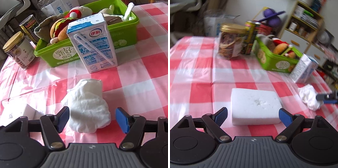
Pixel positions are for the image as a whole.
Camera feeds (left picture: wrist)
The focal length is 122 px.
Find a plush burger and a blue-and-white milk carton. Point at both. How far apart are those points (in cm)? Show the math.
Plush burger: pixel (60, 28), depth ≈ 24.4 cm
Blue-and-white milk carton: pixel (94, 45), depth ≈ 20.3 cm
Offset across the image ≈ 9.1 cm
Depth offset = 24.4 − 20.3 = 4.1 cm
Straight-line distance = √(offset across the image² + depth offset²) = √(9.1² + 4.1²) = 10.0 cm
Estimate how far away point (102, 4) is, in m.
0.353
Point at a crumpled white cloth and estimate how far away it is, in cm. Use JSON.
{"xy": [89, 108], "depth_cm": 14.9}
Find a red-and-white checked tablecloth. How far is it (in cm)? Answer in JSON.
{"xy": [164, 72], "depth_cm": 20.0}
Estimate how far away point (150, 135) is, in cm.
14.0
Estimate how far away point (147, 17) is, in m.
0.317
